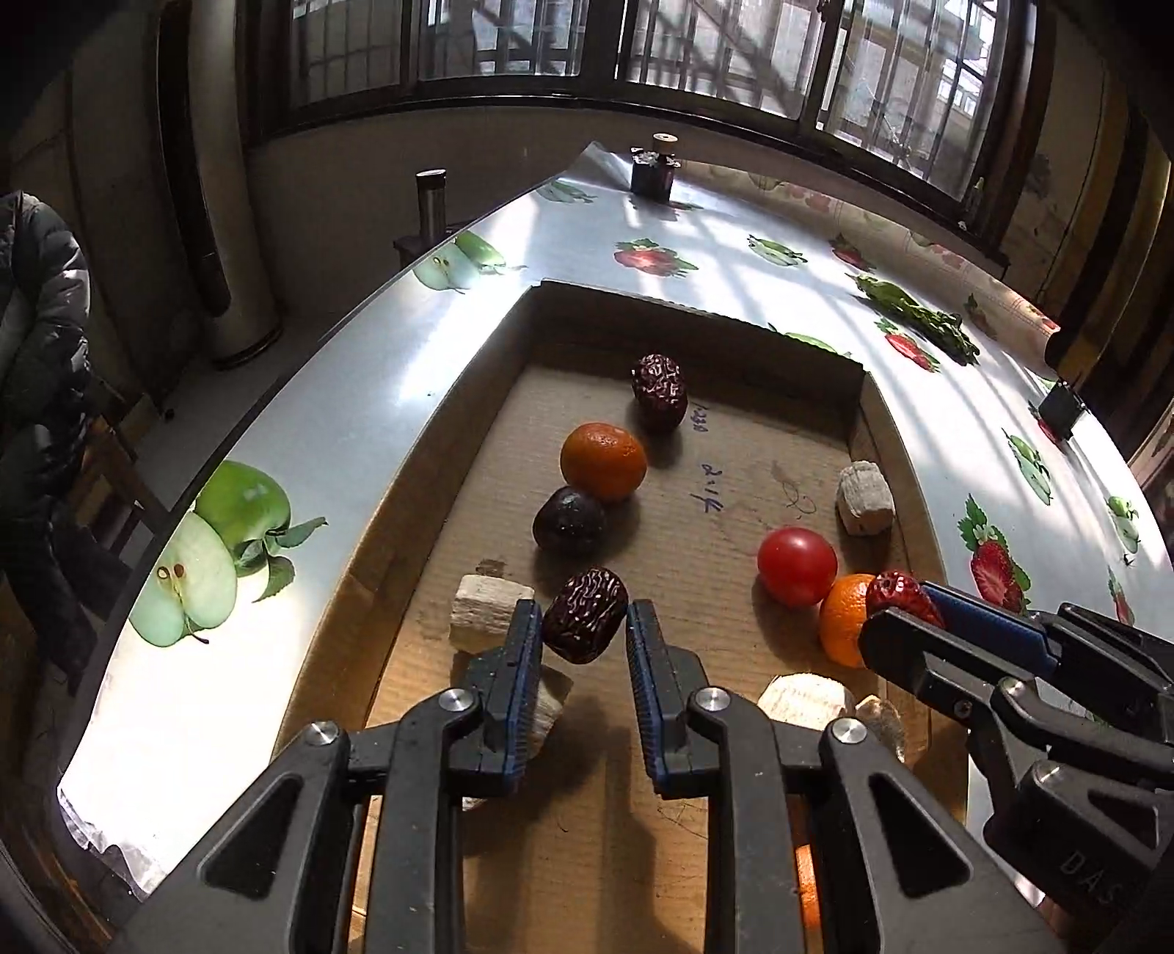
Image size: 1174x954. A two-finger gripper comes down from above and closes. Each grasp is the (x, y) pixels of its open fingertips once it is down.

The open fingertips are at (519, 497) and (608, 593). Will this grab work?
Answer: Yes

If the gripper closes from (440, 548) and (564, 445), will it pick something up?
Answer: No

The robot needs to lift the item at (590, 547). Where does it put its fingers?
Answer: [[505, 529], [629, 547]]

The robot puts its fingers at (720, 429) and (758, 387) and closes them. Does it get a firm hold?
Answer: No

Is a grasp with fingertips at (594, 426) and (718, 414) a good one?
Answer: Yes

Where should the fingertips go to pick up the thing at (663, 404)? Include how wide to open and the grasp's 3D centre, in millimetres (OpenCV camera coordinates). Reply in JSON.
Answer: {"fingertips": [[608, 406], [699, 409]], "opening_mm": 47, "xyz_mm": [34, -43, 218]}

